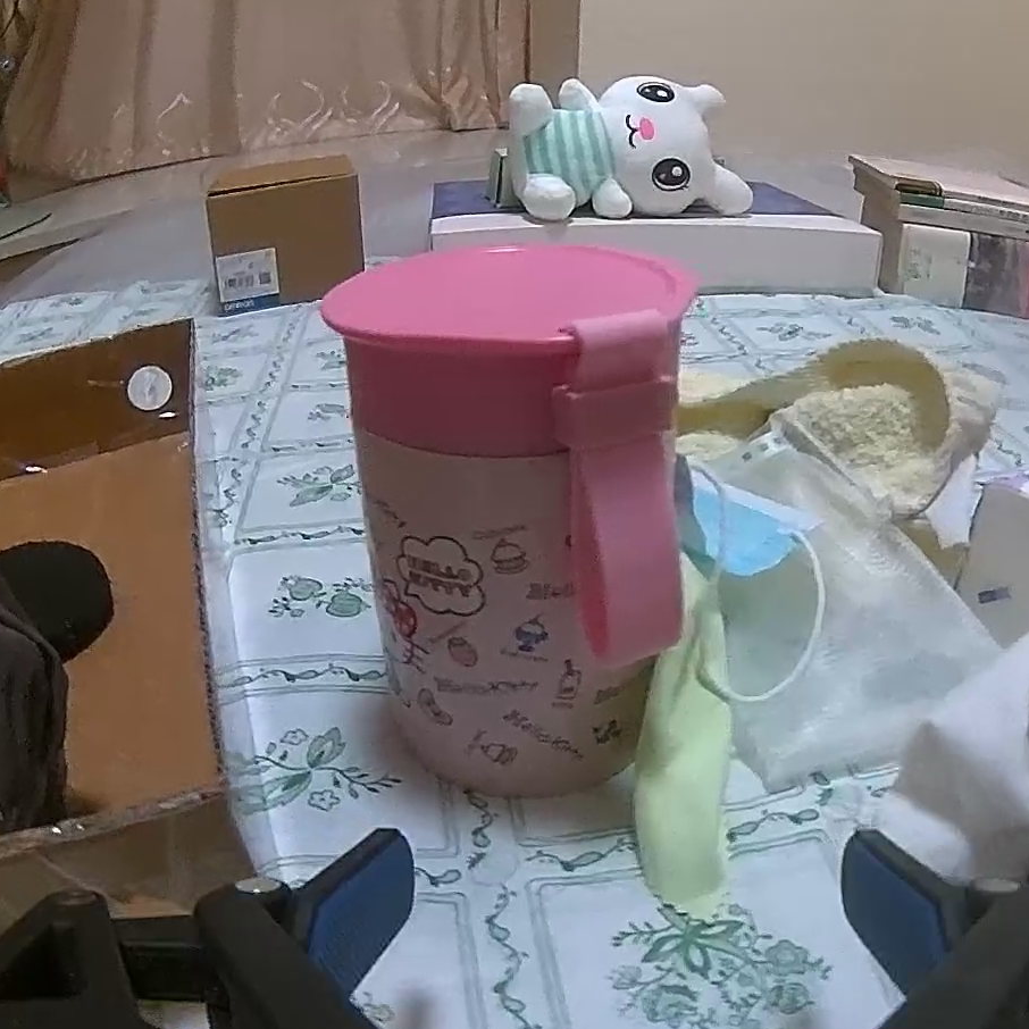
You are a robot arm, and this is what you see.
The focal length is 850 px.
The pale green cloth is roughly 0.025 m across.
The real-world distance between the pink-lidded cup @ (x=511, y=376) and the cardboard box @ (x=284, y=223) is approximately 0.531 m.
In this photo, of the pale green cloth and the pink-lidded cup, the more distant one is the pale green cloth.
Judging from the image, the pale green cloth is about 0.091 m long.
